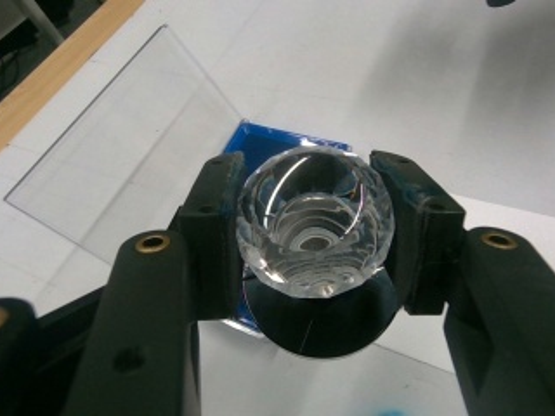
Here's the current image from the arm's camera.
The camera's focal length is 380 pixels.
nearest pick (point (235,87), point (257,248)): point (257,248)
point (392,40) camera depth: 32.1 cm
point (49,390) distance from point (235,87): 29.9 cm
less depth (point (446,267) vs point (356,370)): point (446,267)
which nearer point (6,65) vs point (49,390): point (49,390)
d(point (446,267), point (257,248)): 4.3 cm
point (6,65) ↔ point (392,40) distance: 187.9 cm
